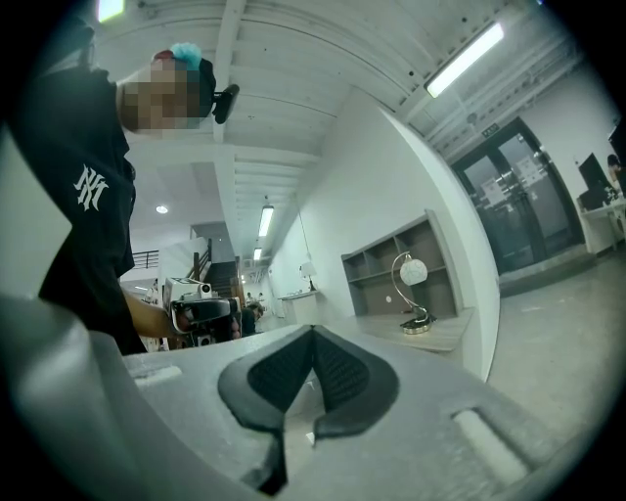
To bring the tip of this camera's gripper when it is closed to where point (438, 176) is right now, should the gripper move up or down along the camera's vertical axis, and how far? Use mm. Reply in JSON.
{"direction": "up", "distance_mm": 624}

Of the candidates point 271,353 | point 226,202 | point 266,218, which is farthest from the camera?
point 266,218

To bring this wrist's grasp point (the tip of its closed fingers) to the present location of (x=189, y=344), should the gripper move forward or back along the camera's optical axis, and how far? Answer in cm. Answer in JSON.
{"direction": "forward", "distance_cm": 9.5}

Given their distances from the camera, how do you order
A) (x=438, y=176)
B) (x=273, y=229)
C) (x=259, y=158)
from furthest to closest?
(x=273, y=229), (x=259, y=158), (x=438, y=176)

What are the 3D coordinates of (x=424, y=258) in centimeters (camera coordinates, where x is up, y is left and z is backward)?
(-5.4, -71.5, -83.4)

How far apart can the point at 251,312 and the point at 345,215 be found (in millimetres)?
1756

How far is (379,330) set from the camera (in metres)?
0.78

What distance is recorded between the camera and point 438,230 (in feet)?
2.22

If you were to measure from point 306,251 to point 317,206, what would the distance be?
0.78 metres

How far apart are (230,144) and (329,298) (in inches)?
88.40

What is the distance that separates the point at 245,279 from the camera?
13.929 feet

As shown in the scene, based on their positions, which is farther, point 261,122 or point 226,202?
point 226,202

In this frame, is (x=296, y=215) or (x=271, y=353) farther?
(x=296, y=215)

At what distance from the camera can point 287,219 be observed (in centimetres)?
313.8

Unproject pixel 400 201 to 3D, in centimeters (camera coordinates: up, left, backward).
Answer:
(35.8, -62.5, -95.3)

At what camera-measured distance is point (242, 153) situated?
4.764 feet

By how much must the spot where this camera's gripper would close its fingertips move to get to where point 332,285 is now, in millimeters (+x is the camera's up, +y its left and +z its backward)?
(-391, -236, -1749)

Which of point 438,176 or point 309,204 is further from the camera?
point 309,204

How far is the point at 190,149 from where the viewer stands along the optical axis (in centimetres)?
113.2

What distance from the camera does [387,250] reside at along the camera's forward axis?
1093 mm

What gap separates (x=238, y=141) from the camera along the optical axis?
1376mm

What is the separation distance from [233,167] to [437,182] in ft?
6.94

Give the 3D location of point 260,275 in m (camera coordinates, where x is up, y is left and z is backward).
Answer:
(-0.778, 1.670, -4.435)

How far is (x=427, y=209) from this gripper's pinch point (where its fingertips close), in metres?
0.92

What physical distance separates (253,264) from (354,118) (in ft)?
14.19

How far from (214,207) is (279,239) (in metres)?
1.81

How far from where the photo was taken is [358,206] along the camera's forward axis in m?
1.35
